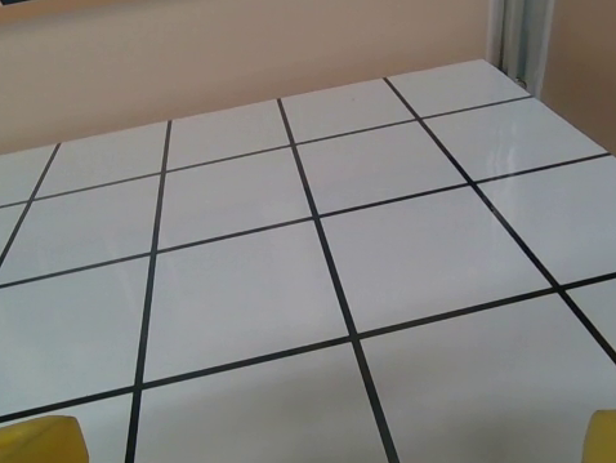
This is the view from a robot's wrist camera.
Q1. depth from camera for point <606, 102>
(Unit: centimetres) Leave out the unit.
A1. 39.2

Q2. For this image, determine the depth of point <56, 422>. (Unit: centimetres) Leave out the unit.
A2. 8.6

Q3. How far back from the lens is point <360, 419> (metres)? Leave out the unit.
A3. 0.196

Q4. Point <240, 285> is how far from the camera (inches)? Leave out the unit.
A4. 10.7

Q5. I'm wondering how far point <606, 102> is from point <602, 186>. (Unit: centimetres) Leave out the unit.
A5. 13.6

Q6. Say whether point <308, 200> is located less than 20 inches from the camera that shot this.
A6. yes

